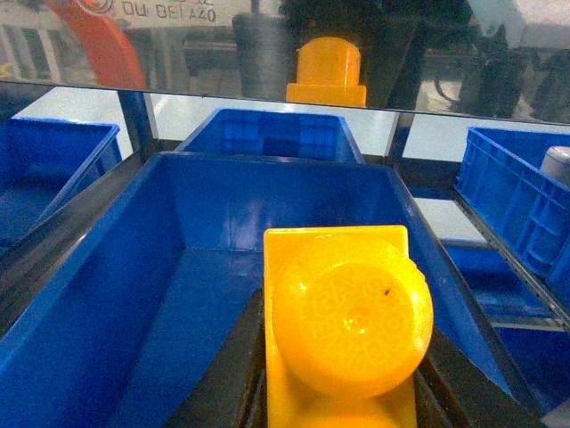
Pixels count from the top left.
Point to a deep blue bin, then give the depth in cm. Answer "None" if you can't see it.
(179, 268), 58 cm
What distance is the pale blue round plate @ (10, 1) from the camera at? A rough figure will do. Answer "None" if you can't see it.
None
Is there a yellow block in view? Return a boolean.
true
Could you estimate how far pixel (313, 288) is from the camera? A rough figure will do.
about 7 cm
From the camera, how far is pixel (402, 273)? A rough figure will do.
about 7 cm
